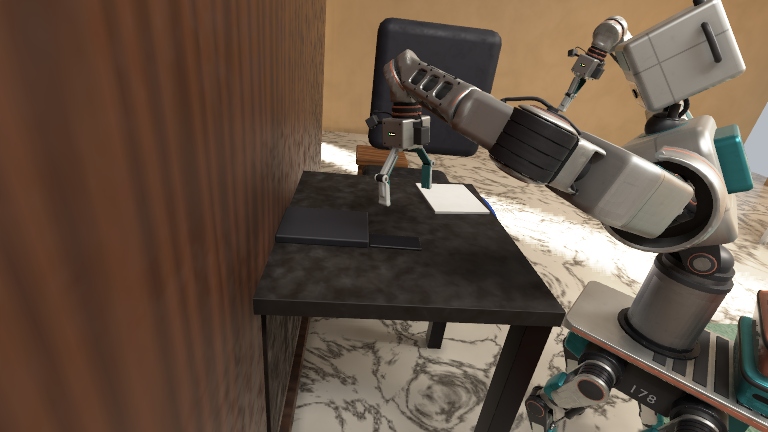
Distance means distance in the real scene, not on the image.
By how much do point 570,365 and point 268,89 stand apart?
4.596ft

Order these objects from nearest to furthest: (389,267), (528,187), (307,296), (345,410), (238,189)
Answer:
(238,189)
(307,296)
(389,267)
(345,410)
(528,187)

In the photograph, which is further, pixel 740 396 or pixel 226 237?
pixel 740 396

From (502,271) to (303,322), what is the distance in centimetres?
100.9

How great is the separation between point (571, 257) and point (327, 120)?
3.393 m

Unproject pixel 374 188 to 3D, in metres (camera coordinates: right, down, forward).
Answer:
(-0.032, -0.092, 1.225)

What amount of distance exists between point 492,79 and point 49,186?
147.6 centimetres

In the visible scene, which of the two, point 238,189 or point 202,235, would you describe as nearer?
point 202,235

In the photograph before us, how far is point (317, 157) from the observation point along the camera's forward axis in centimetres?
182.7

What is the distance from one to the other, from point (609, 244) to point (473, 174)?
1.499m

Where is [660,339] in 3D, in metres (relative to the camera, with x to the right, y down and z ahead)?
(0.721, 0.322, 0.957)

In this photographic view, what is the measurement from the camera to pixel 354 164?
374.6 centimetres

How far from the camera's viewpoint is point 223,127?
1.522 ft

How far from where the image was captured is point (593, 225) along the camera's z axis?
3.027 m

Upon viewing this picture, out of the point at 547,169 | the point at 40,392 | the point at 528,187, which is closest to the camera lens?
the point at 40,392

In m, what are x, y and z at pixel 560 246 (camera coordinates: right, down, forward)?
(1.266, 0.219, 2.632)

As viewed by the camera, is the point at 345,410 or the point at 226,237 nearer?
the point at 226,237

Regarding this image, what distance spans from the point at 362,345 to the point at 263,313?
0.991 metres

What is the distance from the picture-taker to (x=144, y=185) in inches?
11.55

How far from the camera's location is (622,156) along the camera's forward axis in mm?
520

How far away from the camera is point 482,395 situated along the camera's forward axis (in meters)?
1.442

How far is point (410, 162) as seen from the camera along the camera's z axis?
400.8 cm

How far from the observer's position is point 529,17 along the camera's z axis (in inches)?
172.05
